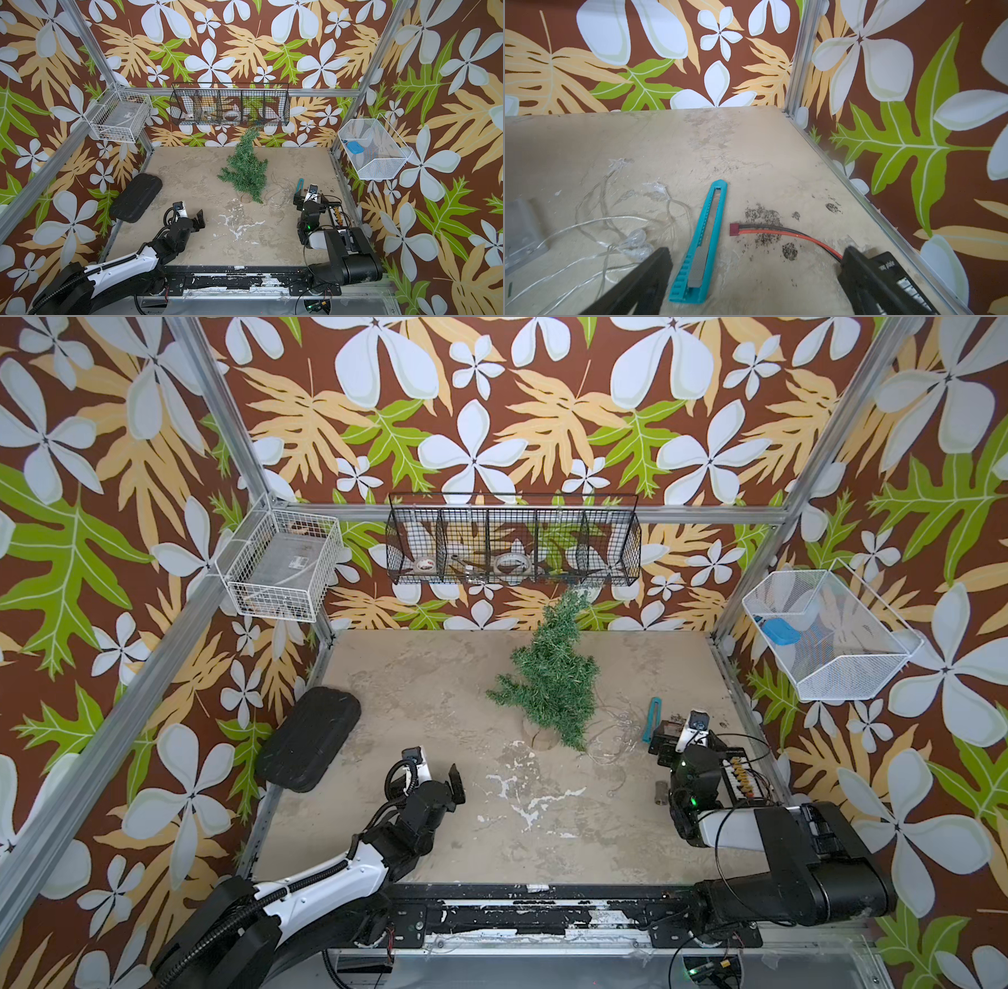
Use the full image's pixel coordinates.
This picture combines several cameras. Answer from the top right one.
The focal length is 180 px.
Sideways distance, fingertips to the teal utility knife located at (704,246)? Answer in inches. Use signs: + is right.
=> -2.3
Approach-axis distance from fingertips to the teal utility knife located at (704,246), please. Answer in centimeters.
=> 7.1
